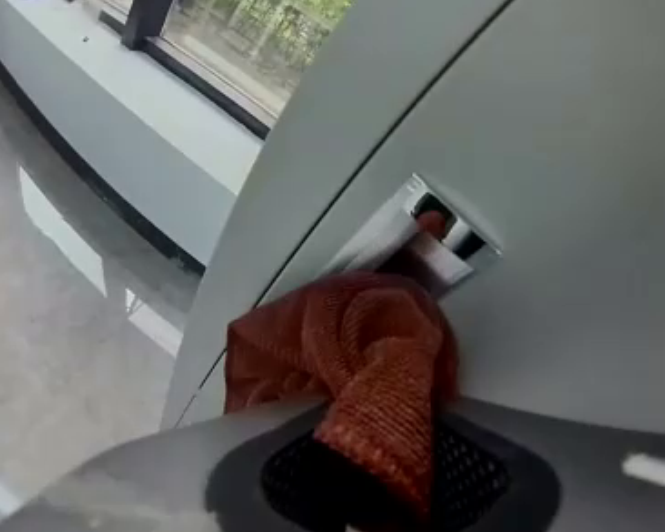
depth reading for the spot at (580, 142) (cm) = 5
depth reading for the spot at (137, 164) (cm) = 60
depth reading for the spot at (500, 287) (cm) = 8
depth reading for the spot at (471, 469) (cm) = 6
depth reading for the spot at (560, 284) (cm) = 8
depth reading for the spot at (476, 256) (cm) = 8
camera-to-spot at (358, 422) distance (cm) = 7
